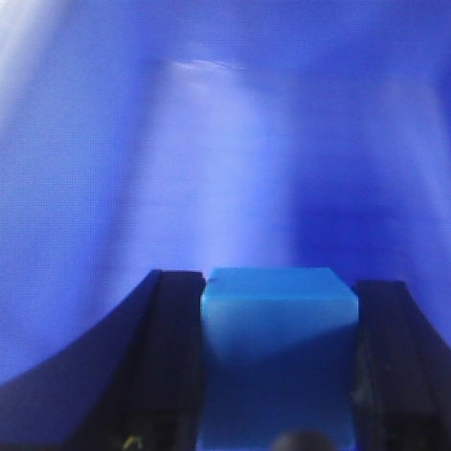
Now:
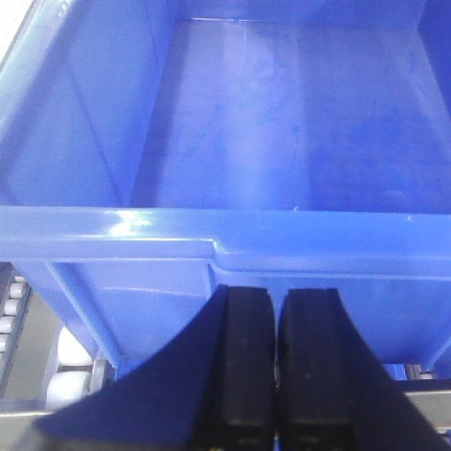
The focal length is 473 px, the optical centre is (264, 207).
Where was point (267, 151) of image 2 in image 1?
[245, 263]
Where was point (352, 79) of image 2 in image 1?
[353, 156]
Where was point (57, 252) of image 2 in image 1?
out of view
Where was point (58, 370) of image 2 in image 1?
out of view
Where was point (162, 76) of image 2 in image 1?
[124, 146]
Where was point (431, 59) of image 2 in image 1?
[447, 131]
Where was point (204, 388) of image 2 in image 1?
on the gripper
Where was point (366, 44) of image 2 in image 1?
[371, 103]
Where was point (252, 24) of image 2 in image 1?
[237, 71]
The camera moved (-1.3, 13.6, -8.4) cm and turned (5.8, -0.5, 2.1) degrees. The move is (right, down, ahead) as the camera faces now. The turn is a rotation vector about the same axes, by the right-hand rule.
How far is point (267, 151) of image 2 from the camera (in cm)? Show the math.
In image 1: (245, 263)
Lens distortion: small
With the camera's turn undone = (245, 263) rotated by (-5.8, 0.5, -2.1) degrees = (252, 313)
Shift in y = 313 - 151 = 162 px
Pixels from centre = 313 - 207 = 106 px
Depth = (focal length · move down - pixels from centre · move ahead) / shift = (473 · 13.6 - 106 · (-8.4)) / 162 = (6432.8 - (-890.4)) / 162 = 7323.2 / 162 = 45.2 cm
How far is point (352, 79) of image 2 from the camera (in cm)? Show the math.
In image 1: (353, 156)
Lens distortion: small
With the camera's turn undone = (353, 156) rotated by (-5.8, 0.5, -2.1) degrees = (356, 201)
Shift in y = 201 - 79 = 122 px
Pixels from centre = 201 - 207 = -6 px
Depth = (focal length · move down - pixels from centre · move ahead) / shift = (473 · 13.6 - (-6) · (-8.4)) / 122 = (6432.8 - 50.4) / 122 = 6382.4 / 122 = 52.3 cm
